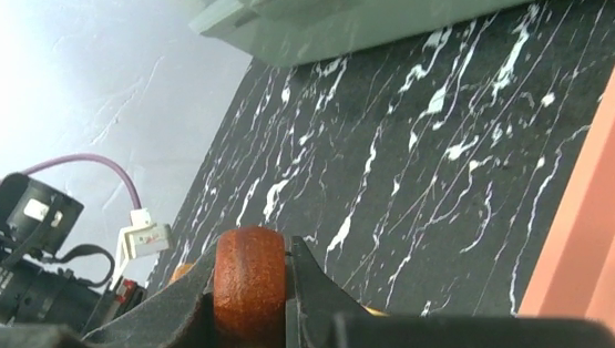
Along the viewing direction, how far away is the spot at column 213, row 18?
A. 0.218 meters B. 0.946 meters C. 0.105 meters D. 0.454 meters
D
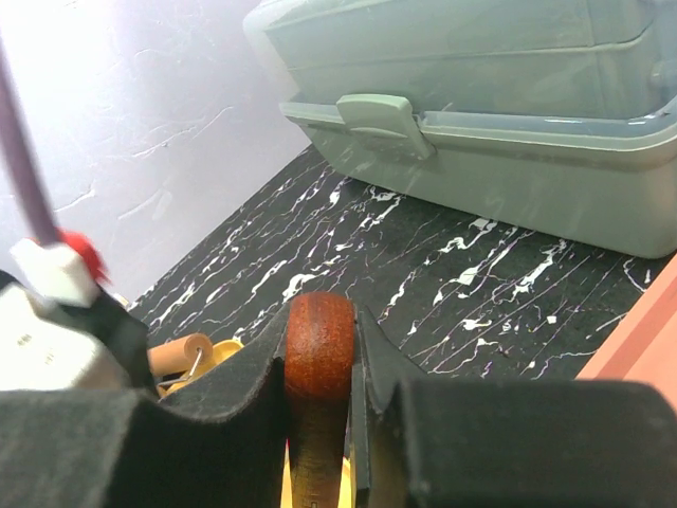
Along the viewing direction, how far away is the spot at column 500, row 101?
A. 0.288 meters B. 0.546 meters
A
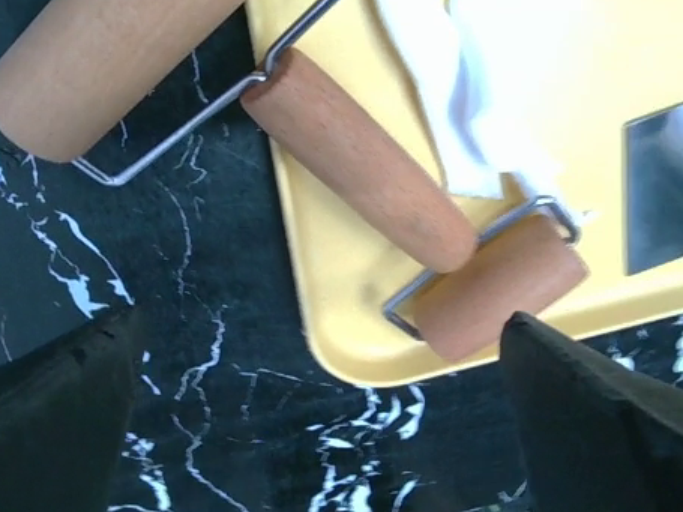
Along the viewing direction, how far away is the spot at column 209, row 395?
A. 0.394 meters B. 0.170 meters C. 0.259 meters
C
